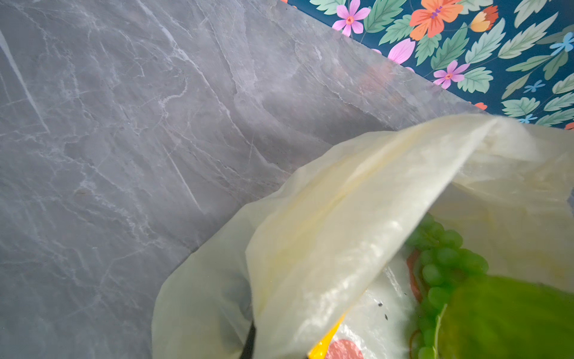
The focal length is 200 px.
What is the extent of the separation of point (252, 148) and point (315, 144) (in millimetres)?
79

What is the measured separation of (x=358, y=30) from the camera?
1.233 ft

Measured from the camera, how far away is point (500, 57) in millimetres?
381

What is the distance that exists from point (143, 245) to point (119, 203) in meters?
0.036

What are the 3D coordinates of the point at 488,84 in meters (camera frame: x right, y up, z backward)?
(0.449, 0.191, -0.425)

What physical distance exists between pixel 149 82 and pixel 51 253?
0.152 m

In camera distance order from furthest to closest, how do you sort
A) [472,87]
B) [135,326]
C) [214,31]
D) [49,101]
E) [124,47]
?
1. [472,87]
2. [214,31]
3. [124,47]
4. [49,101]
5. [135,326]

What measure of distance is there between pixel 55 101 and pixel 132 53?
79mm

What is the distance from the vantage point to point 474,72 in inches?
16.11

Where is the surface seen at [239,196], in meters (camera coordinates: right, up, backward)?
(-0.035, -0.013, -0.186)

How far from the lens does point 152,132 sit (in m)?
0.180

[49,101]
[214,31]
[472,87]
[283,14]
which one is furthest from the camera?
[472,87]

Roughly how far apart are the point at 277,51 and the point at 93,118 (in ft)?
0.729

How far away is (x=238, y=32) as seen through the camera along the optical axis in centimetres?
26.3

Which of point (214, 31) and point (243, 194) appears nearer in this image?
point (243, 194)

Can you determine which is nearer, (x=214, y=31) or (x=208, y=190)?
(x=208, y=190)

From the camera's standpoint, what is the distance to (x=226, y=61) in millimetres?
239

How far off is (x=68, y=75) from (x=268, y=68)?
0.640 feet

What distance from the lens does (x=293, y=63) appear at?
278 millimetres

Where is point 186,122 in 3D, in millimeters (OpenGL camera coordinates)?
(-87, 52, -194)

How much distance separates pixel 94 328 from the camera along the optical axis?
12.5 cm

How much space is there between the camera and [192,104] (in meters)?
0.203

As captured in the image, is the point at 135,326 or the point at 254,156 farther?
the point at 254,156
